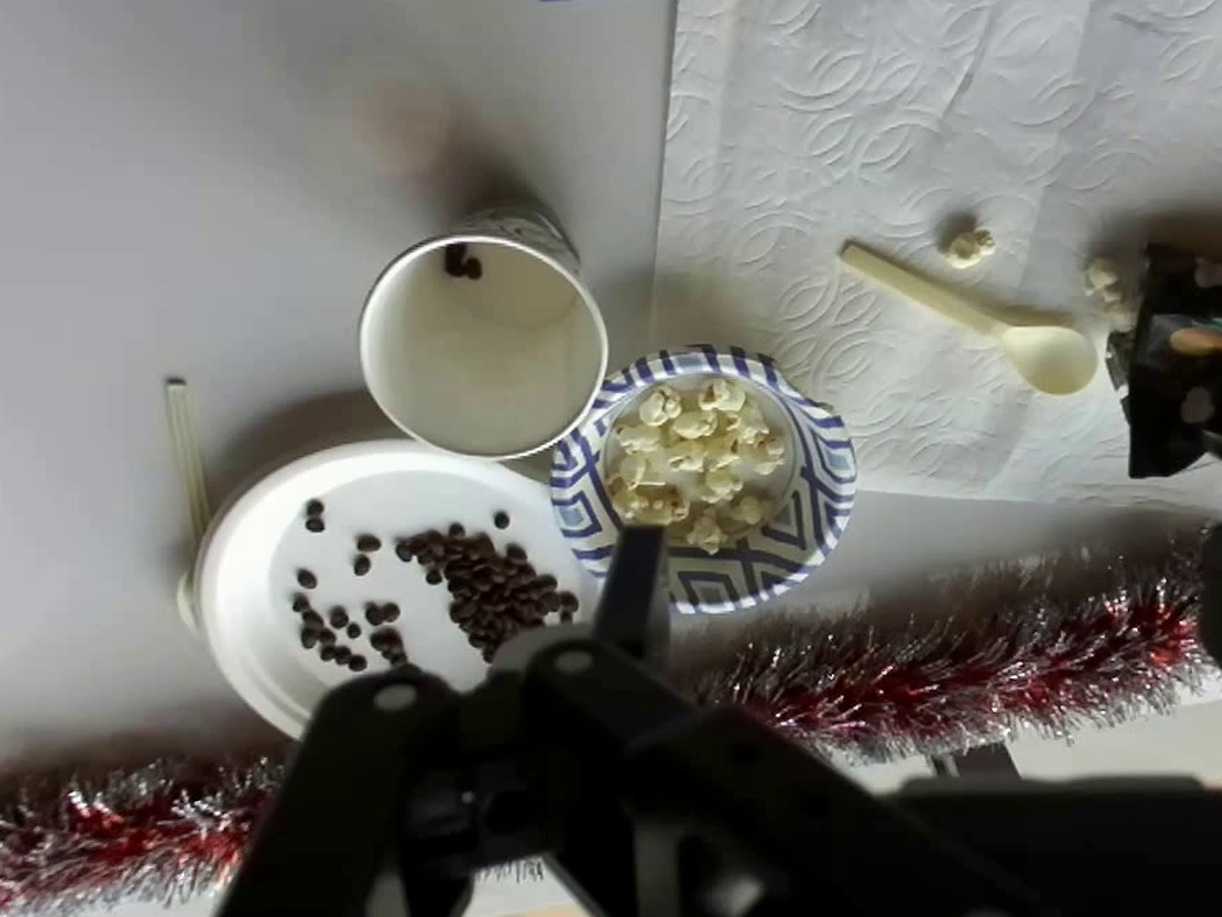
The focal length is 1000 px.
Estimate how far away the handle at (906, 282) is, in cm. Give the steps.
True size ≈ 9.0 cm
Edges: (843, 251), (1003, 331)
Apparent size = sqrt((1003 - 843)^2 + (331 - 251)^2) = 179 px
Distance from the camera = focal length * true size / apparent size = 1000 * 9.0 / 179 = 50.3 cm
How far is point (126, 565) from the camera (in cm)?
51.5
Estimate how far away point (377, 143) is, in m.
0.437
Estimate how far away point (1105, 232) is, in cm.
48.8
